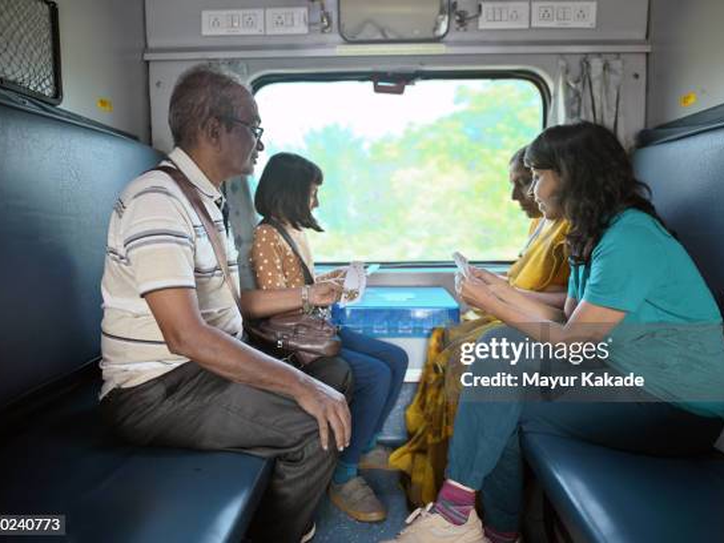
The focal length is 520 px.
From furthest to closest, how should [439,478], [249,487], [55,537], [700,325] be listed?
1. [439,478]
2. [700,325]
3. [249,487]
4. [55,537]

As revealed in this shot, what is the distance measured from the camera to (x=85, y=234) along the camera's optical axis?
1876 mm

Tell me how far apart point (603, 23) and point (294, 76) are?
163cm

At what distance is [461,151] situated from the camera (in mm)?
2965

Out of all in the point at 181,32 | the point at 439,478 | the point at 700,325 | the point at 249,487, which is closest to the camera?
the point at 249,487

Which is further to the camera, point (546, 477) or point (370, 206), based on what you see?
point (370, 206)

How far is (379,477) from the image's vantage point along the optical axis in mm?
2403

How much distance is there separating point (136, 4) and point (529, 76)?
6.81 ft

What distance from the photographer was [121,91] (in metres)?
2.52

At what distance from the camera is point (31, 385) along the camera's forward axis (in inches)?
63.3

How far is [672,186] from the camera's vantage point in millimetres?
2197

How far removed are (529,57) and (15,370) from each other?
103 inches

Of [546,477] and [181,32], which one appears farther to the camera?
[181,32]

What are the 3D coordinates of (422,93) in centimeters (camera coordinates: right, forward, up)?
(34, 290, 99)

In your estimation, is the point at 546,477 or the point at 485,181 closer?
the point at 546,477

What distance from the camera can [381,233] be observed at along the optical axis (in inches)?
119

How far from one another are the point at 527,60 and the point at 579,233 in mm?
1420

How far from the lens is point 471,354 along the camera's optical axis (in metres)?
1.99

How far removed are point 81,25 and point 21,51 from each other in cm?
50

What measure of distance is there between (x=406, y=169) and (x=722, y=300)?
1.67 meters

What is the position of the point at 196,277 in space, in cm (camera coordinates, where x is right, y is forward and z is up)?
(-48, 153, -2)

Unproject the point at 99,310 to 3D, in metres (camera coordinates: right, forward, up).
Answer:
(-0.98, 1.97, -0.15)

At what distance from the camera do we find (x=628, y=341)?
155 cm
